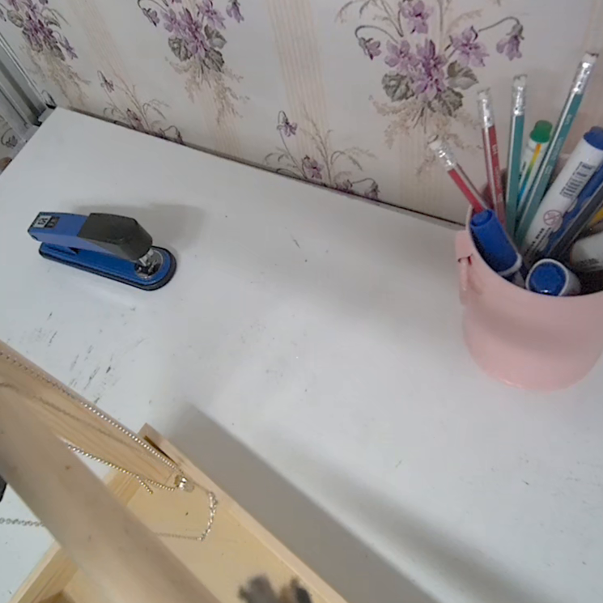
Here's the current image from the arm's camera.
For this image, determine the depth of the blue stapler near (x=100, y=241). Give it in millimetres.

I'd say 471 millimetres.

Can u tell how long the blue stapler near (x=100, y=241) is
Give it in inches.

I'd guess 5.7 inches.

